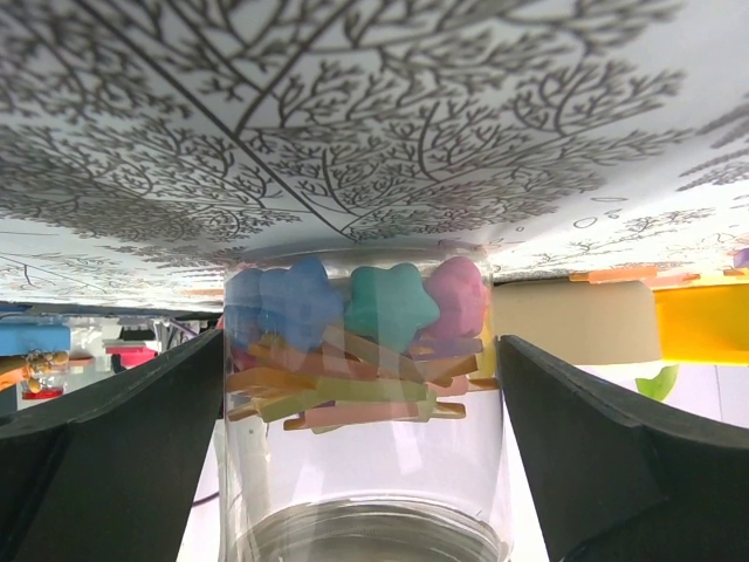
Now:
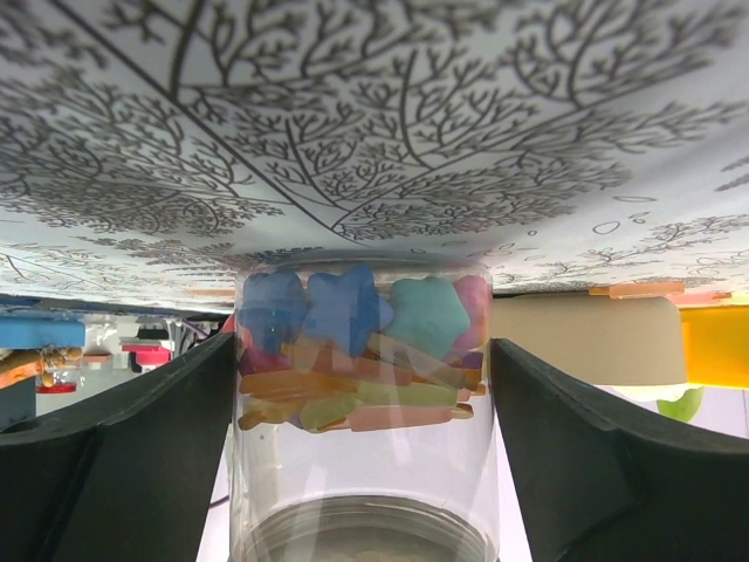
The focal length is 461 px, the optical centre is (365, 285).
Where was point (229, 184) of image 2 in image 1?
[260, 198]
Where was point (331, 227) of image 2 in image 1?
[341, 230]
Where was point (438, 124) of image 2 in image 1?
[448, 149]
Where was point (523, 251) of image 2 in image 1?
[511, 244]
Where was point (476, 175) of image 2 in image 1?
[476, 185]
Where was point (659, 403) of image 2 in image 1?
[637, 381]
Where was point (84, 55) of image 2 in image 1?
[175, 110]
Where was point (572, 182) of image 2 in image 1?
[556, 187]
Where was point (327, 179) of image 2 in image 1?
[346, 192]
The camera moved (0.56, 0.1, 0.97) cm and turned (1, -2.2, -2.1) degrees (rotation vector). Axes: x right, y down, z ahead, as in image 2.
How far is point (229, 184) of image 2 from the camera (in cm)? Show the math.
Same point in image 1: (260, 198)
Lens distortion: small
Corrected for the turn = (260, 198) rotated by (-1, 2.2, 2.1) degrees = (282, 204)
Disparity in x = 282 - 229 = 53 px
Pixels from centre = 282 - 365 = -83 px
Depth = (focal length * move right - pixels from centre * move ahead) / disparity = (461 * 0.56 - (-83) * 0.97) / 53 = (258.16 - (-80.51)) / 53 = 338.67 / 53 = 6.4 cm
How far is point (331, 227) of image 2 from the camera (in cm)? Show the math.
Same point in image 1: (341, 230)
Lens distortion: small
Corrected for the turn = (341, 230) rotated by (-1, 2.2, 2.1) degrees = (361, 238)
Disparity in x = 361 - 331 = 30 px
Pixels from centre = 361 - 365 = -4 px
Depth = (focal length * move right - pixels from centre * move ahead) / disparity = (461 * 0.56 - (-4) * 0.97) / 30 = (258.16 - (-3.88)) / 30 = 262.04 / 30 = 8.7 cm
